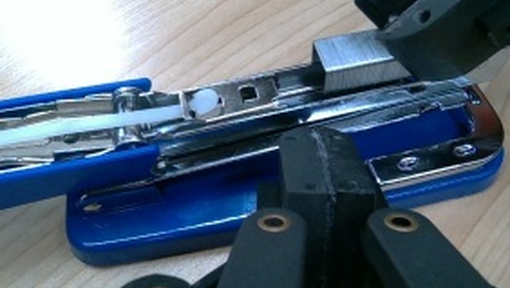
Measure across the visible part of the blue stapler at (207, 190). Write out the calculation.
Real span ≈ 4.3 cm
Edges: (189, 89), (218, 246)
Span in pixels = √((218 − 189)² + (246 − 89)²) = 160 px
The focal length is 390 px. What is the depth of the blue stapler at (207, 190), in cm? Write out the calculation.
Distance from the camera = focal length × real span / span in pixels = 390 × 4.3 / 160 = 10.5 cm
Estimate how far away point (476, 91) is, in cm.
12.4
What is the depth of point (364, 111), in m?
0.11
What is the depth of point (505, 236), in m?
0.12
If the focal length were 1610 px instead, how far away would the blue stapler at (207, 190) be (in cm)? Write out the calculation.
Distance from the camera = focal length × real span / span in pixels = 1610 × 4.3 / 160 = 43.3 cm
